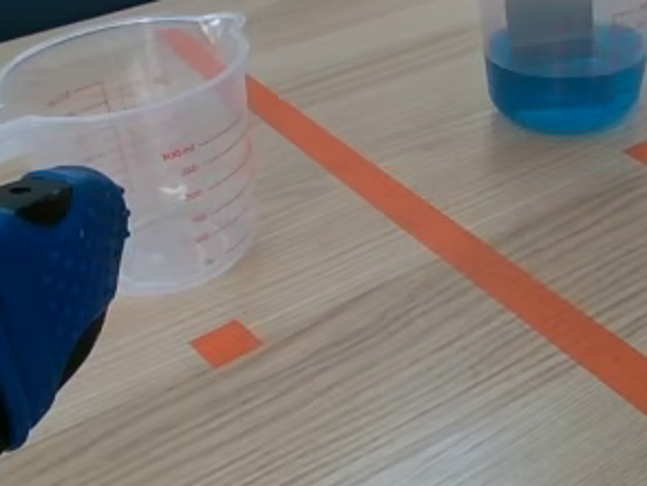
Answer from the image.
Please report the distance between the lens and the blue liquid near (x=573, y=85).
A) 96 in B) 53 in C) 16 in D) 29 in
C
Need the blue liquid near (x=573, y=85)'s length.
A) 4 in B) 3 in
B
